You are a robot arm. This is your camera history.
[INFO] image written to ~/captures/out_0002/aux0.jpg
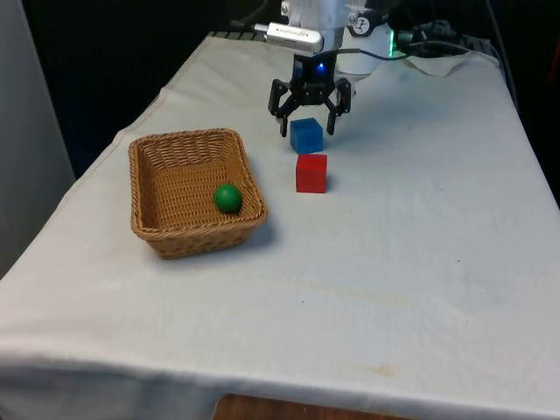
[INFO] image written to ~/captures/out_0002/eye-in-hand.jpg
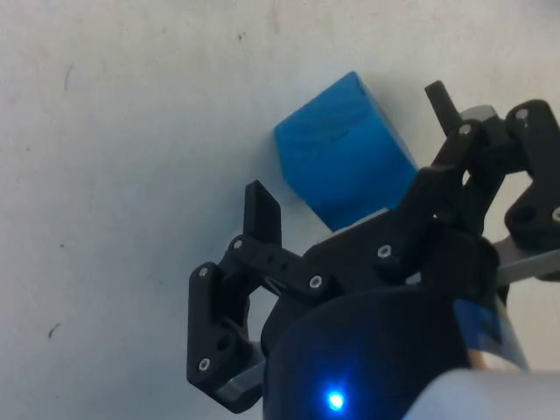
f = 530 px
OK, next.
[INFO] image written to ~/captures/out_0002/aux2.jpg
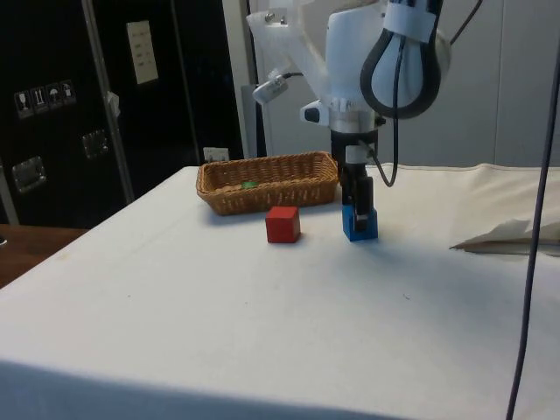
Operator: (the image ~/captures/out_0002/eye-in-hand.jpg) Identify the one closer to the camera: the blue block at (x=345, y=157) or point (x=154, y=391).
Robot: blue block at (x=345, y=157)
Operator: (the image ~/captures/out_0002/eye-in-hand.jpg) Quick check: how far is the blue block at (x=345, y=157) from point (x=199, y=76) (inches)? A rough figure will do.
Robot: 3
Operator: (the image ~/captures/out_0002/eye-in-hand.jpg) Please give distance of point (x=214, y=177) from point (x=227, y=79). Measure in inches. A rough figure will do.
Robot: 2
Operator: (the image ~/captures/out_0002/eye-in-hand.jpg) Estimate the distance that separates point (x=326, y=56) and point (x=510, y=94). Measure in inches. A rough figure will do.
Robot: 4
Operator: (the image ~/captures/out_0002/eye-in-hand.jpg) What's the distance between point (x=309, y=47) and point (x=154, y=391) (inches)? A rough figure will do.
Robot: 11
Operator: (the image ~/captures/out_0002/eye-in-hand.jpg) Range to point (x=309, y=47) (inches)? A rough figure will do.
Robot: 10
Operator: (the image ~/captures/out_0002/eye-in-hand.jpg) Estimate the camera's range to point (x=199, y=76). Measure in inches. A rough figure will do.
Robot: 10
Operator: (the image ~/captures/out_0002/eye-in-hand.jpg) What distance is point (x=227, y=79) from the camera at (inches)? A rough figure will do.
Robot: 10
